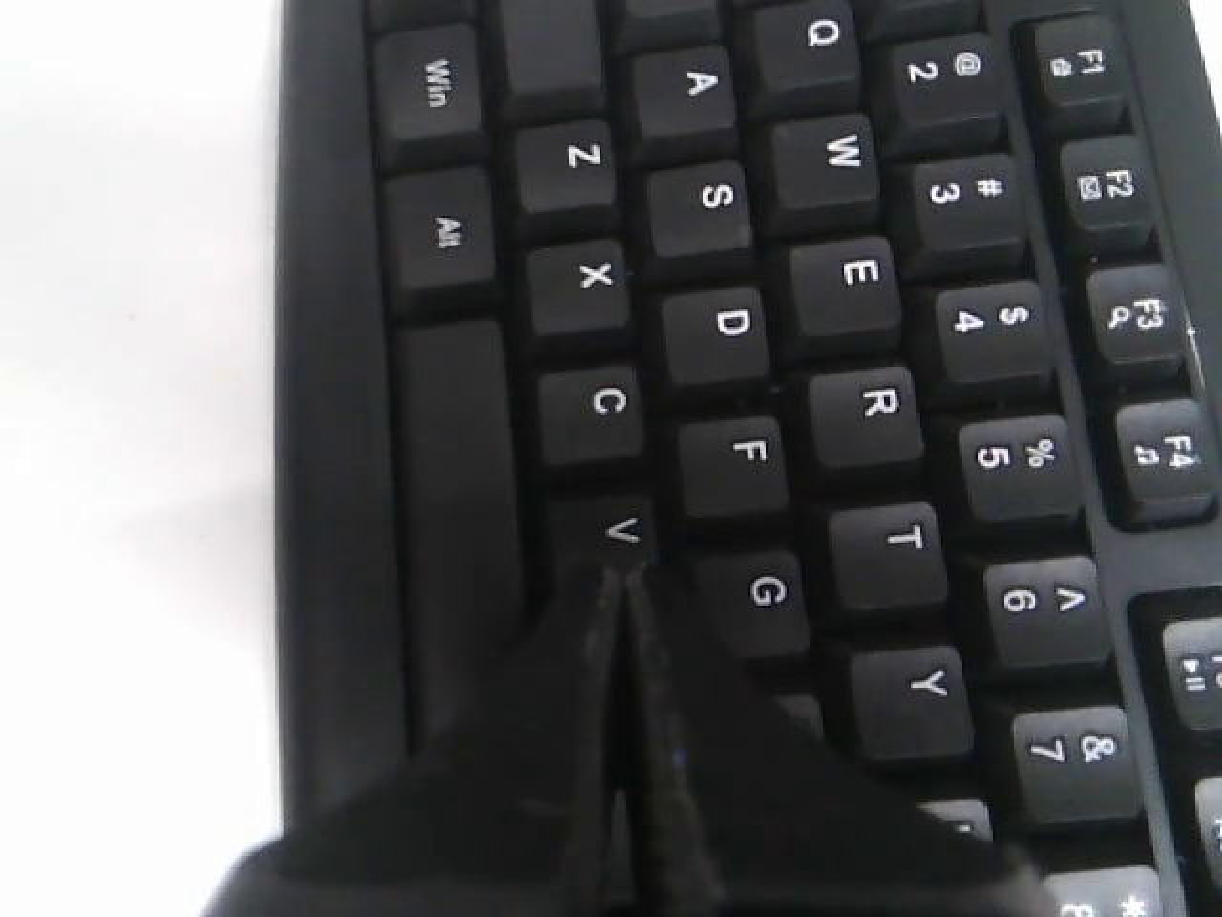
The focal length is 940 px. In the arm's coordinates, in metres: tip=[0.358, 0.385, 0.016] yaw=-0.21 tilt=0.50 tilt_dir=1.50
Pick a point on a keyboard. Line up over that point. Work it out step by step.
Keyboard: at (812, 306)
Where the gripper would land: (624, 676)
Error right in the image ≈ 0.026 m
Error up in the image ≈ 0.052 m
Image right, in the arm's axes = (cos(yaw), sin(yaw)) = (cos(-0.21), sin(-0.21)) = (0.978, -0.208)
Image up, in the arm's axes = (-sin(yaw), cos(yaw)) = (0.208, 0.978)
Move = error right * image right + error up * image up = 0.026 * (0.978, -0.208) + 0.052 * (0.208, 0.978) = (0.036, 0.045) m
New position = tip + move = (0.358, 0.385) + (0.036, 0.045) = (0.394, 0.430) m
Length of the move = sqrt(0.036^2 + 0.045^2) = 0.058 m
Lined up to begin with (within 0.02 m)? 0.058 >= 0.02, so no
